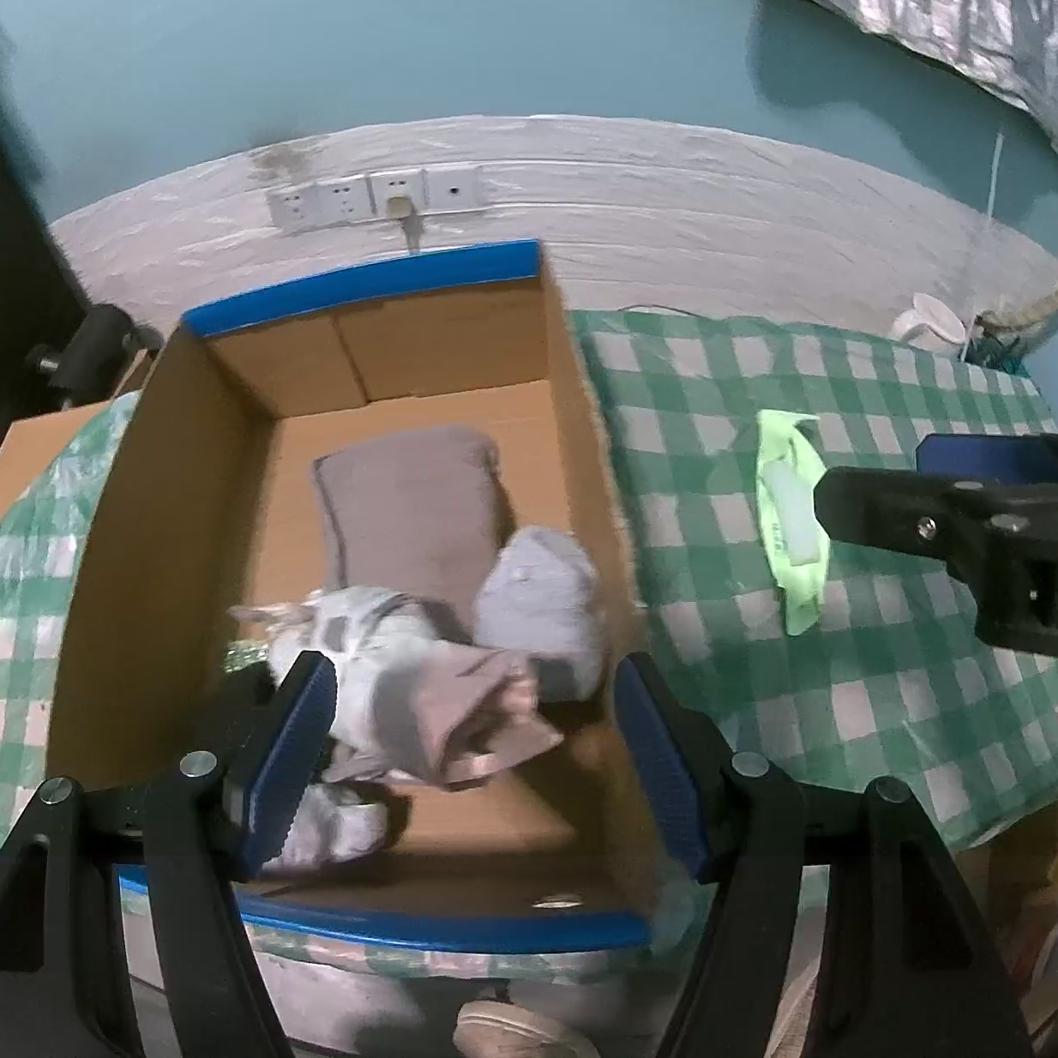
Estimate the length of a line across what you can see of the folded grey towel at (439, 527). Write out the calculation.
True span ≈ 9.8 cm
Opposite edges: (325, 541), (509, 519)
Span in pixels = √((509 − 325)² + (541 − 519)²) = 185 px
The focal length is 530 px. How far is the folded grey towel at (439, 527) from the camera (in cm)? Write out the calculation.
Depth = focal length × true span ÷ span in pixels = 530 × 9.8 ÷ 185 = 28.1 cm
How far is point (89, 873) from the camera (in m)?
0.050
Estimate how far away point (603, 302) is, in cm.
85.1
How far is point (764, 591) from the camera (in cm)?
27.2
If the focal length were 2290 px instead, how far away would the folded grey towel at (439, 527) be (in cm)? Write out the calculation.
Depth = focal length × true span ÷ span in pixels = 2290 × 9.8 ÷ 185 = 121.3 cm
